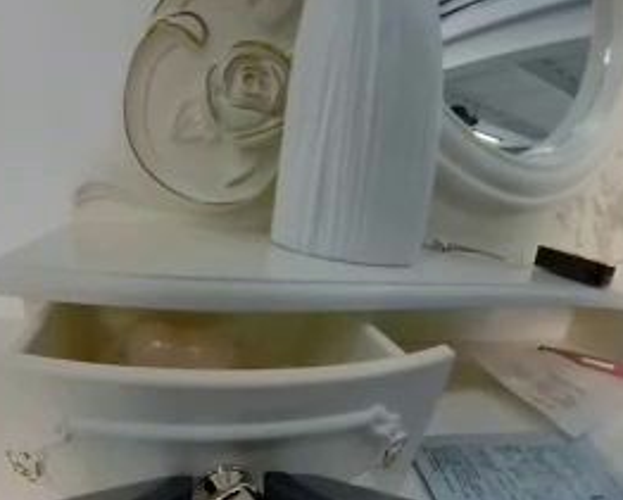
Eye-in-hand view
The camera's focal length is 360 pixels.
How far does the camera sit from the drawer @ (236, 382), in cm? Answer: 9.4
Is it point (267, 275) or the vase @ (355, 65) that's farther from the camera? Answer: vase @ (355, 65)
Let me know the depth of point (177, 401). Use cm. Answer: 8.8
From the camera's point of view, which is nearer: point (436, 379) or point (495, 227)? Answer: point (436, 379)
What is the distance between the drawer @ (236, 382) and the vase @ (355, 65), measured point to point, in cm? Answer: 15.6
